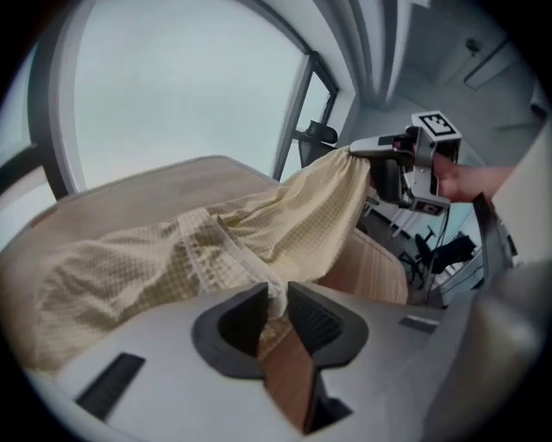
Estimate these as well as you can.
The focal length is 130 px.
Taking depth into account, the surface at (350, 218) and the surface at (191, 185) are 35 centimeters apart.
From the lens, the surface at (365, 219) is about 227 centimeters away.
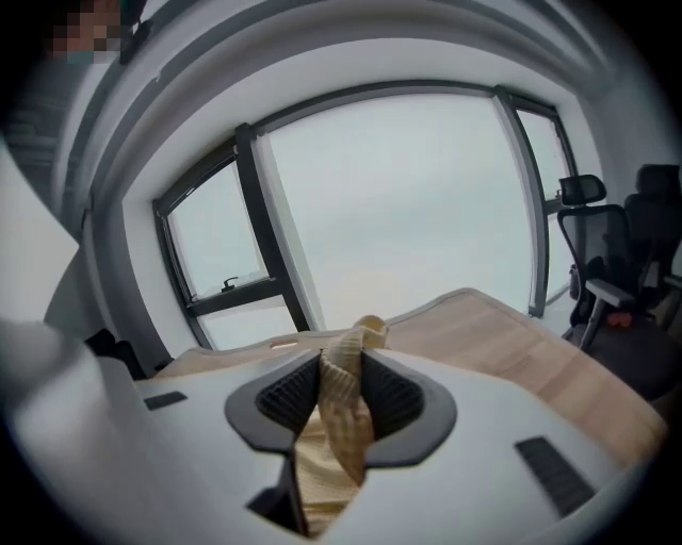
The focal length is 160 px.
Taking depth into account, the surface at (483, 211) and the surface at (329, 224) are 88 centimeters apart.
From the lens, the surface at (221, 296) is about 88 centimeters away.
